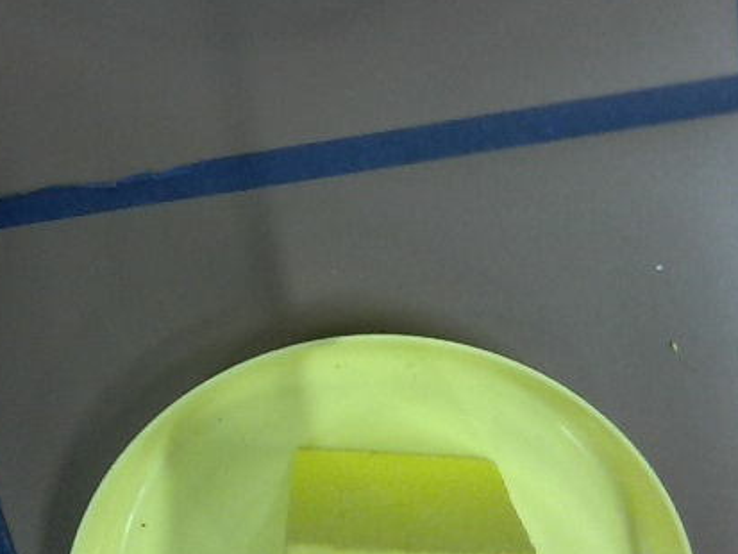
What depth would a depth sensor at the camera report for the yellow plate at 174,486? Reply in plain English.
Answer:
Maybe 25.1 cm.
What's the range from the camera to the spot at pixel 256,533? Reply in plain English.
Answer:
It's roughly 25.5 cm from the lens.
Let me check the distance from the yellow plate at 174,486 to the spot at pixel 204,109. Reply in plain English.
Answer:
Best guess: 11.5 cm.
